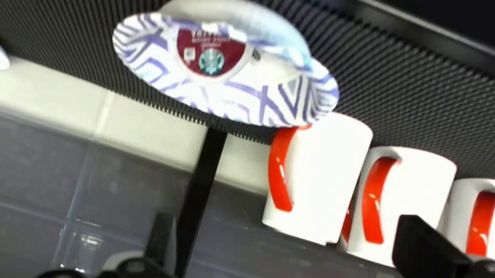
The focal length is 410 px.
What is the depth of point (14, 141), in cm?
48.5
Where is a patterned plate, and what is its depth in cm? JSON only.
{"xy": [246, 79], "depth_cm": 31.4}
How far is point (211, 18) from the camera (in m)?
0.211
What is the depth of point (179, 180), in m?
0.515
